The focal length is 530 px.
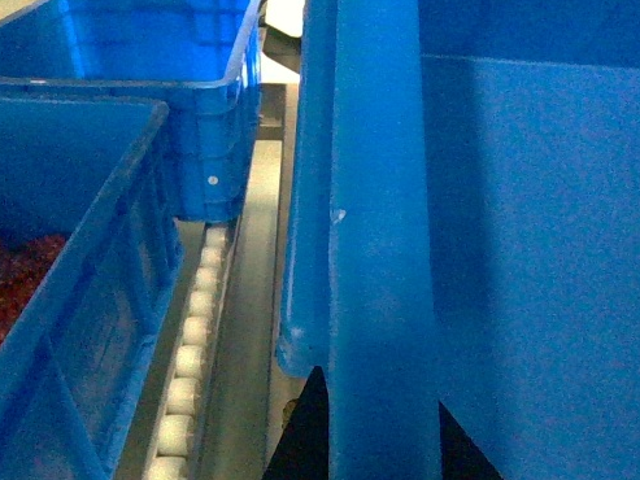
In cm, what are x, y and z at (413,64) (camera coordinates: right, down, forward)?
(1.7, -3.3, 9.9)

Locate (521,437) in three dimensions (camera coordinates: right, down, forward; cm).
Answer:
(8.6, 8.5, 22.1)

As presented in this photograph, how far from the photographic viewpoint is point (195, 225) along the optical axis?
23.62 inches

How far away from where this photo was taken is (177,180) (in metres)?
0.545

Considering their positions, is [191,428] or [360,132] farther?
[191,428]

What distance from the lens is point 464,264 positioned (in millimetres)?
256

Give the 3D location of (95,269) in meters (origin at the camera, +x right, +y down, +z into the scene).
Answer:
(-0.141, 0.019, 0.325)

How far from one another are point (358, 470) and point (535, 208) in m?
0.238

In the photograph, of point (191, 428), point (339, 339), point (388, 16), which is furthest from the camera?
point (191, 428)

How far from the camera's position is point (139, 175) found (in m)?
0.396

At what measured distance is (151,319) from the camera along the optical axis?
1.468 feet

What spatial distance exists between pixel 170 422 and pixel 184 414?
0.012 metres

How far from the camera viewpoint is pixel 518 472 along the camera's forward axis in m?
0.213

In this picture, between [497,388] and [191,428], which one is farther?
[191,428]

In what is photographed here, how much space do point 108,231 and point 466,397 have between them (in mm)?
245

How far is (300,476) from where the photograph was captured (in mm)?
69

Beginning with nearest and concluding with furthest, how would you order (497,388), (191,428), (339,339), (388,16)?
(339,339)
(388,16)
(497,388)
(191,428)

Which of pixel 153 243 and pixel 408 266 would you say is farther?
pixel 153 243

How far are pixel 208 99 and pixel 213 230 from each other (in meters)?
0.165

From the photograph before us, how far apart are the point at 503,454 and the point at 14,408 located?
0.218 m

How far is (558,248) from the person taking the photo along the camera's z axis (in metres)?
0.265

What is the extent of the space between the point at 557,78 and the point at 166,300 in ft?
1.210

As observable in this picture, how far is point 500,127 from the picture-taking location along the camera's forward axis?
29.3 cm
